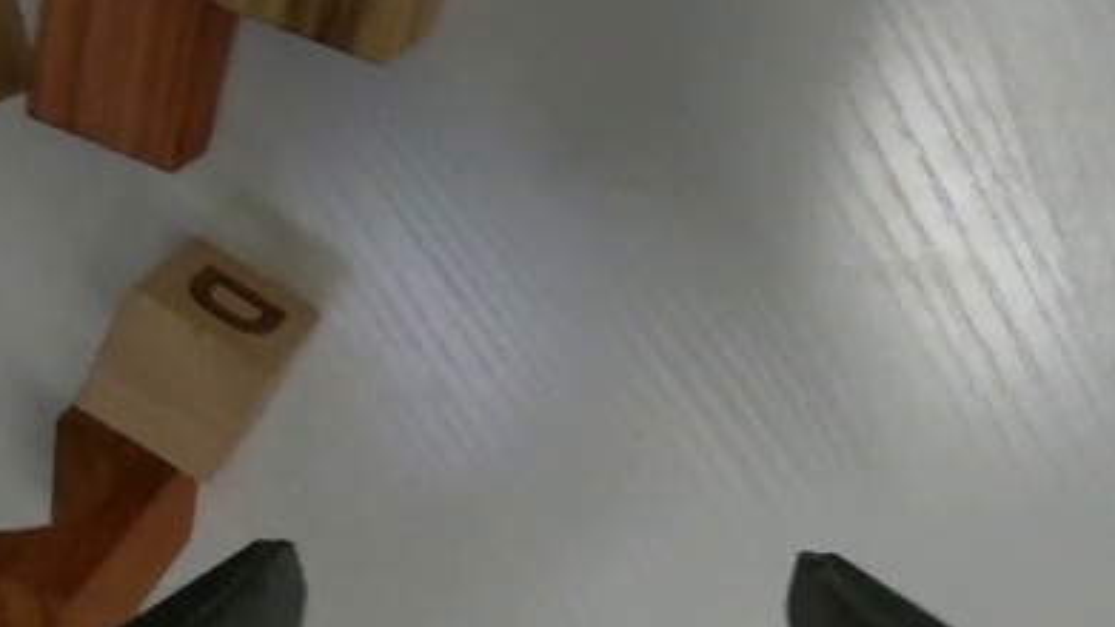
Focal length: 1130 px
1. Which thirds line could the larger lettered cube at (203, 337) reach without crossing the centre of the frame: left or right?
Left
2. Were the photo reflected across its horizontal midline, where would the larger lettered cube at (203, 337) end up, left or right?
Left
